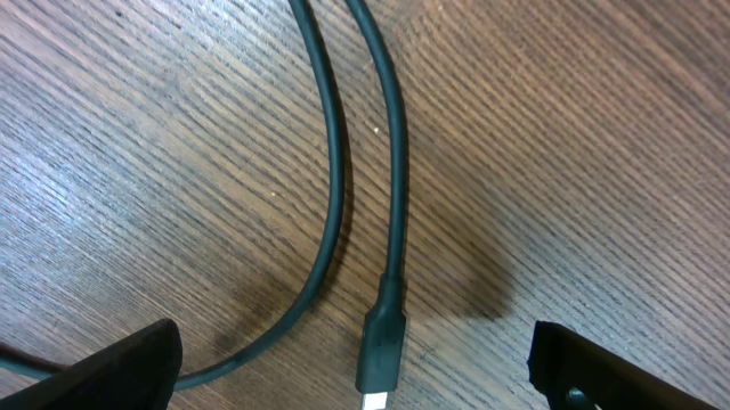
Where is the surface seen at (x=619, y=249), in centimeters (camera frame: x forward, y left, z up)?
(10.3, -7.2, -1.3)

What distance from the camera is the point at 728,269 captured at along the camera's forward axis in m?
0.103

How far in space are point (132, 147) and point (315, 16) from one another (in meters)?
0.061

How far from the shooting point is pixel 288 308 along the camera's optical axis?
110mm

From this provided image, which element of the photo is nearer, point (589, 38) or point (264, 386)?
point (589, 38)

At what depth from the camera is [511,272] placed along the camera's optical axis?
10.5 centimetres

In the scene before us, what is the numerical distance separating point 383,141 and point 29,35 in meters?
0.096

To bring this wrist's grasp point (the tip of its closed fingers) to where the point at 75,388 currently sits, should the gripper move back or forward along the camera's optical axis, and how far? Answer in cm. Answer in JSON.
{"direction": "back", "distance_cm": 3.4}

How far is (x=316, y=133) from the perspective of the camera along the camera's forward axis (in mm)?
98

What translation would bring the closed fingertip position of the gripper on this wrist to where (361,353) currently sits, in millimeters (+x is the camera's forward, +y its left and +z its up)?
(14, 0, -9)

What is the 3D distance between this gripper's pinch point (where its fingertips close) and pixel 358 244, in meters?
0.026

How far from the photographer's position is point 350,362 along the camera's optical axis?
0.113 meters

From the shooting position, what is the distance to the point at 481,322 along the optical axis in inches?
4.30

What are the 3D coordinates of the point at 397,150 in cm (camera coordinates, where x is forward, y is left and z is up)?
(9.7, -0.9, 1.4)

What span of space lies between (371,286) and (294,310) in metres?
0.023

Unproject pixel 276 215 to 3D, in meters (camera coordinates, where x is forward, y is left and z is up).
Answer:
(0.104, 0.024, -0.003)

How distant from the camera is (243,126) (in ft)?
0.323

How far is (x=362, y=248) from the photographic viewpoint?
0.345 ft

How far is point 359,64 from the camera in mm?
94

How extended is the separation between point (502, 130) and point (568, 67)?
22mm

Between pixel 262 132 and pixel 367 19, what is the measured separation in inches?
1.54

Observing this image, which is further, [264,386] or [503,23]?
[264,386]

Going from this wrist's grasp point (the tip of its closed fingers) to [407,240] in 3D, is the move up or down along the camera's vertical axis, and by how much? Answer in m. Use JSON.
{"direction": "up", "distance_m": 0.025}
